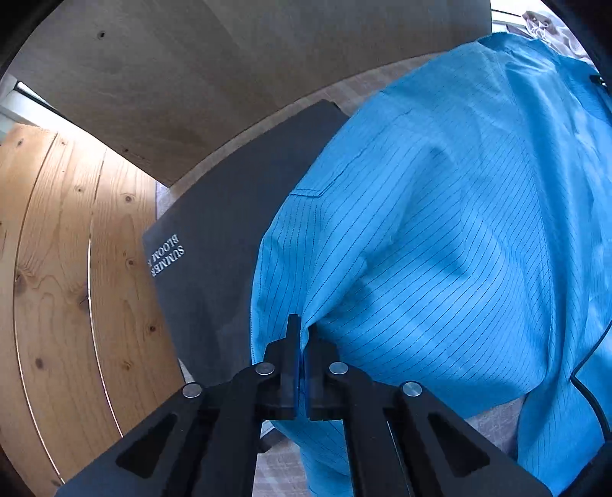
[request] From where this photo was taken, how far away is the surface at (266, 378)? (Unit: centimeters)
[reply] The surface at (266, 378) lies at roughly 7.4 centimeters from the camera.
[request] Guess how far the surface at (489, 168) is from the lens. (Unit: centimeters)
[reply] The surface at (489, 168) is at a depth of 13.4 centimeters.
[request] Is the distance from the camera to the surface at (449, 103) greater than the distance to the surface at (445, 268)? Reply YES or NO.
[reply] YES
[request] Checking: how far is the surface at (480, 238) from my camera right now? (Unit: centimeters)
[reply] The picture puts the surface at (480, 238) at a depth of 12.2 centimeters.
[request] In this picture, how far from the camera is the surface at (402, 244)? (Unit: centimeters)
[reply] The estimated depth of the surface at (402, 244) from the camera is 13.4 centimeters.
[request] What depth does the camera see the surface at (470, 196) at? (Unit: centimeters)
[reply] Relative to the camera, the surface at (470, 196) sits at a depth of 13.3 centimeters.
